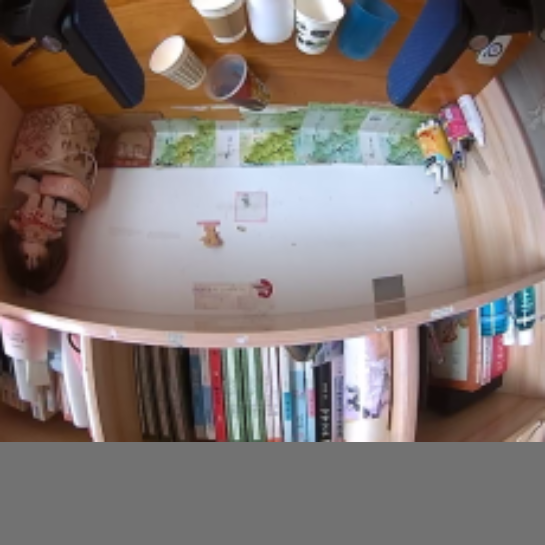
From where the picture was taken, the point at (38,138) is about 478 mm away.
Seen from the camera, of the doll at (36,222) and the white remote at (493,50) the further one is the doll.
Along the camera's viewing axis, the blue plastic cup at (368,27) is 332 mm out.
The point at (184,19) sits 355 mm from the camera.
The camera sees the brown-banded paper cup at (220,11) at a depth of 288 mm.
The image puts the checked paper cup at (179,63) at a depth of 382 mm.
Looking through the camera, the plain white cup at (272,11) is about 307 mm away.
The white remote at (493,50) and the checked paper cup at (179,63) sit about 589 mm from each other.
